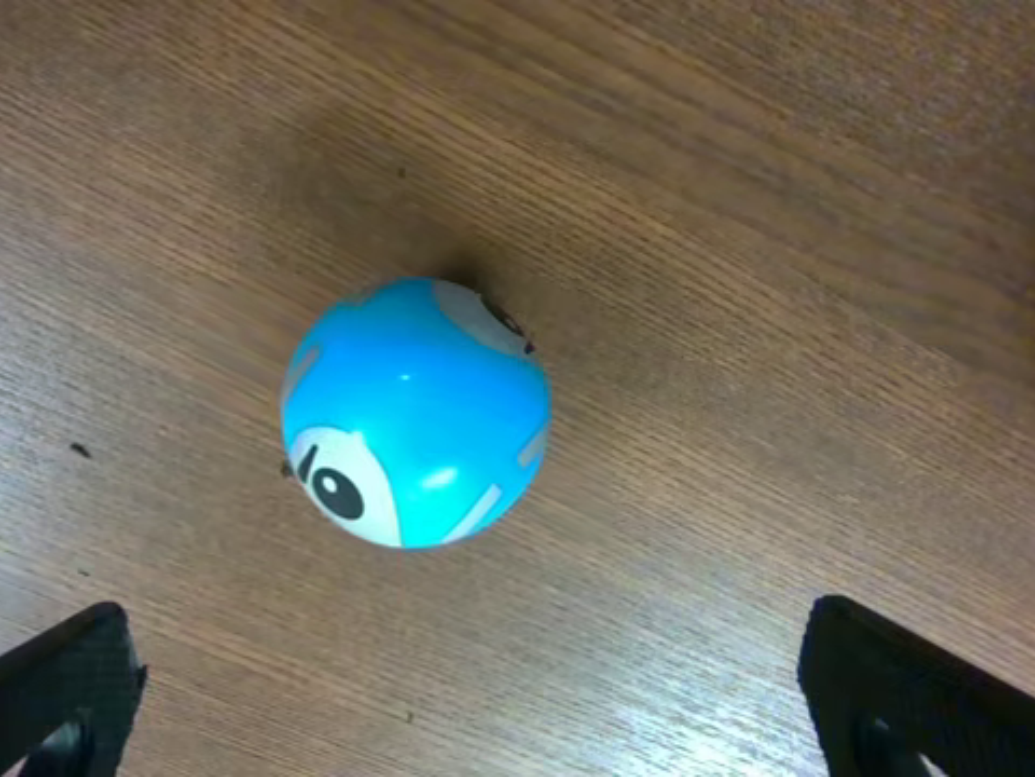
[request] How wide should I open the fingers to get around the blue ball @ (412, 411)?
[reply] 5.6 centimetres
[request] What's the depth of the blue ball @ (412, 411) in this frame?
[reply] 13.7 centimetres
